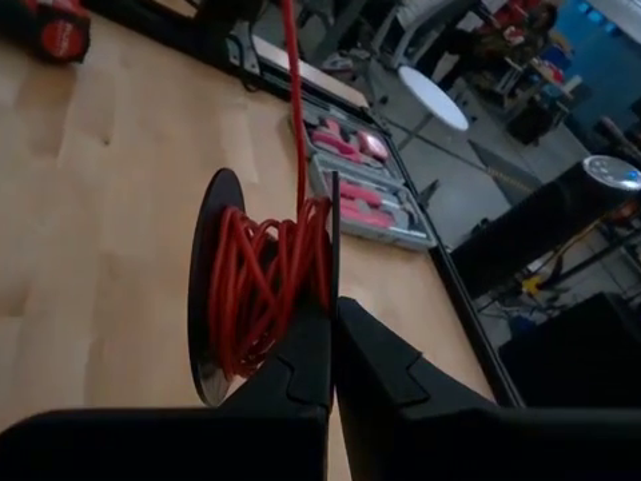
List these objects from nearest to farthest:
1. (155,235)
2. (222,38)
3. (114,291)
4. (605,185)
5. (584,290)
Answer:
(114,291) → (155,235) → (222,38) → (605,185) → (584,290)

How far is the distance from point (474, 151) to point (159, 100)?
4.339m

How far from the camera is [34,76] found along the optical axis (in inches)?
15.95

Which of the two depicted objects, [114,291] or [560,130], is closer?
[114,291]

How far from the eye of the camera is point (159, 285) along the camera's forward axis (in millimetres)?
352

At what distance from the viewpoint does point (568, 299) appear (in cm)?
289.4

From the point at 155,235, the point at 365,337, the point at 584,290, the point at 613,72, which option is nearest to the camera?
the point at 365,337

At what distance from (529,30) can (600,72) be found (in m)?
0.957

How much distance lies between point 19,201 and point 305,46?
3.029 meters

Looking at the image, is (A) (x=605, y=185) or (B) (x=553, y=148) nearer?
(A) (x=605, y=185)

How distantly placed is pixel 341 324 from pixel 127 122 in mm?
440

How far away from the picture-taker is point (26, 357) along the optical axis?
0.259m

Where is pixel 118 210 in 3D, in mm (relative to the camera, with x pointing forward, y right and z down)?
(371, -179, -26)

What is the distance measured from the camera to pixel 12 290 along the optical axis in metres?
0.278

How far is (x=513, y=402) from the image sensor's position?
0.543m

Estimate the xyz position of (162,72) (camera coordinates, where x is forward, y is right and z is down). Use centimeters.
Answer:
(54.2, -20.3, -21.5)

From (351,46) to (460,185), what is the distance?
1.366 meters

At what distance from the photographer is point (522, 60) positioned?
4560mm

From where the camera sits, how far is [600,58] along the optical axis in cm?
462.5

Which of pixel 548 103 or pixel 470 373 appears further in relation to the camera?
pixel 548 103

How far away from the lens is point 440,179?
3325 mm

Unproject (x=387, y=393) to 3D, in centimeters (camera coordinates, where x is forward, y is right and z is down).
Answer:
(6.3, 1.0, 2.2)

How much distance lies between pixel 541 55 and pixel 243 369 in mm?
5671
